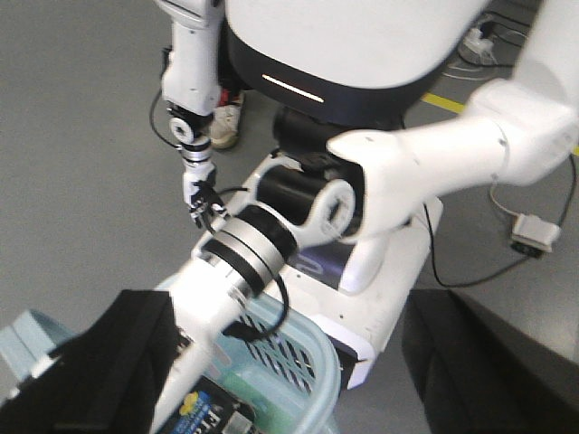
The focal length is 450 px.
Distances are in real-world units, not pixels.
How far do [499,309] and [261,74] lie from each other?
1065 mm

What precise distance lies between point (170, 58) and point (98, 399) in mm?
756

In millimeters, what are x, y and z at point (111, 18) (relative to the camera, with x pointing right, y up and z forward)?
(-802, 837, 2038)

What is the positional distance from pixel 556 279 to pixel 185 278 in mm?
1331

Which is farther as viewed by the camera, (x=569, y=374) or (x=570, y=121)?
(x=570, y=121)

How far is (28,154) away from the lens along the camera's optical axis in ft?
5.023

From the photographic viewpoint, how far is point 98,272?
4.202 feet

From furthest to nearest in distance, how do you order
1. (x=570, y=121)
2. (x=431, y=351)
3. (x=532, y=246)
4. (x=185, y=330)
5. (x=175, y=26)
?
(x=532, y=246), (x=175, y=26), (x=570, y=121), (x=185, y=330), (x=431, y=351)

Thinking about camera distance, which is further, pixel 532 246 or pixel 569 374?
pixel 532 246

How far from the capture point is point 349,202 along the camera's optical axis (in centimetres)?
35.9

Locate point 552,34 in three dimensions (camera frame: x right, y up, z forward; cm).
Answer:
(23.9, 15.3, 40.8)

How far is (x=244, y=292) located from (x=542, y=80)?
0.348m

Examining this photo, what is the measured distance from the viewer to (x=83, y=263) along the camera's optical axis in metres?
1.294

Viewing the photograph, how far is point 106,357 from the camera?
9.4 centimetres

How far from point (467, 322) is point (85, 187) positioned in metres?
1.525

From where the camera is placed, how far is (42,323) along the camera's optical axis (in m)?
0.370

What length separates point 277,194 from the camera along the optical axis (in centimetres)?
35.6

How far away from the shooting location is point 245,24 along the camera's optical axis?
49.0 centimetres

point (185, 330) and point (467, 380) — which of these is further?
point (185, 330)

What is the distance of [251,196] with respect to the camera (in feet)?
1.242

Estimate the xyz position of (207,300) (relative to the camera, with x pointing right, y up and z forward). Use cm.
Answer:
(-5.6, -6.8, 31.0)

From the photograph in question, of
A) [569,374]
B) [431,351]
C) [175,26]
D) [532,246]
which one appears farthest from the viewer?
[532,246]

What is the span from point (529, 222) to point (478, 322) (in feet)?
4.724
